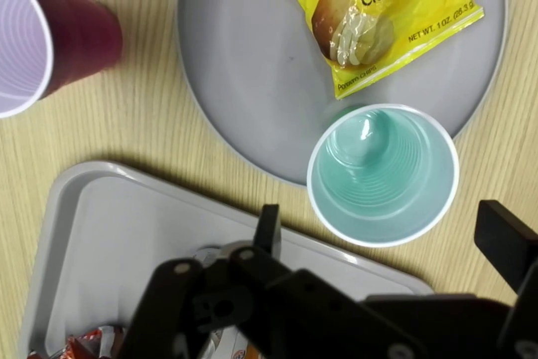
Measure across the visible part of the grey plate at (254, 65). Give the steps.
True span ≈ 25.0 cm
Edges: (193, 92), (485, 92)
Span in pixels = 485 - 193 = 292 px
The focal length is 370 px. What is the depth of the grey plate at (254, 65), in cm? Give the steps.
Distance = focal length * true span / span in pixels = 370 * 25.0 / 292 = 31.7 cm
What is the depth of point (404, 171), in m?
0.29
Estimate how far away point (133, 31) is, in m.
0.31
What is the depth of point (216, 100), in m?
0.32
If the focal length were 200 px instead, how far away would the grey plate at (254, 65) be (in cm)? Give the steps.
Distance = focal length * true span / span in pixels = 200 * 25.0 / 292 = 17.1 cm
